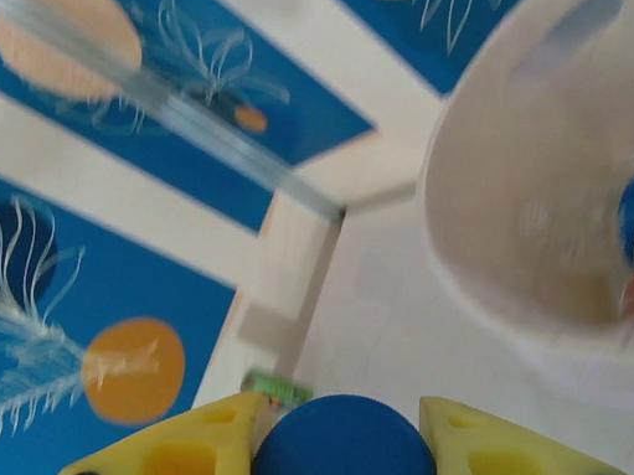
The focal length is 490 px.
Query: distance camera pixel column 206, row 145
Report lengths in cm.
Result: 88.9
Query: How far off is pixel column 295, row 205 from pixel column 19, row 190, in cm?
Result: 47.4
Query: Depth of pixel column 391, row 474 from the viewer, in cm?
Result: 6.7
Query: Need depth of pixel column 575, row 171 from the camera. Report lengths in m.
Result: 0.363
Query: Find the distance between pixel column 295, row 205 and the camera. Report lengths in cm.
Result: 99.2
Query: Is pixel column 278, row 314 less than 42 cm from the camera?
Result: No
